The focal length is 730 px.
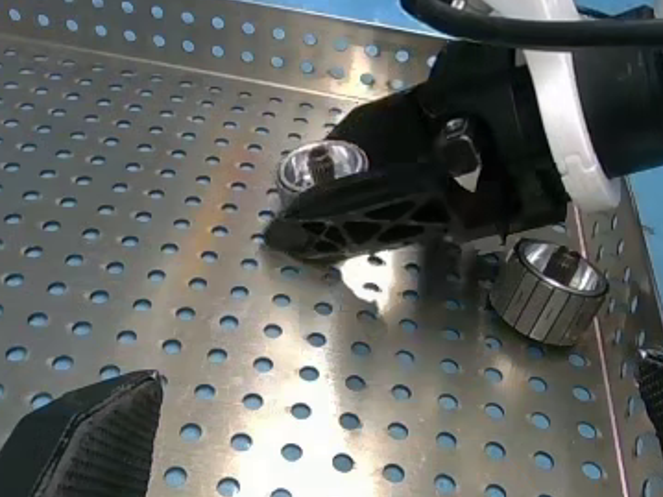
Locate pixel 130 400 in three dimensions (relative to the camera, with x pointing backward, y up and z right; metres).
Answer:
(-0.093, -0.020, -0.026)

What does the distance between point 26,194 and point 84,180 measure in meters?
0.02

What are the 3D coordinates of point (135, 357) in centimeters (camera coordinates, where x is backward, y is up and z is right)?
(-21.8, -3.3, -5.9)

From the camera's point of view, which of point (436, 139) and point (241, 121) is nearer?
point (436, 139)

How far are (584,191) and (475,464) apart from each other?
0.08m

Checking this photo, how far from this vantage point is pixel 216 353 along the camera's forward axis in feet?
0.73

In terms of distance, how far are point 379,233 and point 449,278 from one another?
0.04 metres

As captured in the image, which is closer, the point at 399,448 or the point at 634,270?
the point at 399,448

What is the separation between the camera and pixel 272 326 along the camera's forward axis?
9.19 inches

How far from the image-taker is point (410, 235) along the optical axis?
0.775ft

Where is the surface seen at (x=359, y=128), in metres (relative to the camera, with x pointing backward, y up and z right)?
(-0.256, 0.041, 0.010)

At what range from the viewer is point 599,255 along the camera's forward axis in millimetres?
266

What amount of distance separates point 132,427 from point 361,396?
0.13 metres

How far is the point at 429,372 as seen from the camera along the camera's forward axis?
0.740 ft

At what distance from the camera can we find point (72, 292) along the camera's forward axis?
0.23m

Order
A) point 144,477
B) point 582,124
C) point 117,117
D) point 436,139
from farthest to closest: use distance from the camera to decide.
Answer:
1. point 117,117
2. point 436,139
3. point 582,124
4. point 144,477

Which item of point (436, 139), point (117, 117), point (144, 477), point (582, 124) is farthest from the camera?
point (117, 117)

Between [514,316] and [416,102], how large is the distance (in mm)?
76

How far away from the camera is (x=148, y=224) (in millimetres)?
261

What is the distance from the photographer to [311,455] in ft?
0.65

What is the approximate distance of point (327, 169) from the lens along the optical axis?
25.3cm

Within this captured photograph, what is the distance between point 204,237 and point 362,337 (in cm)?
6.9
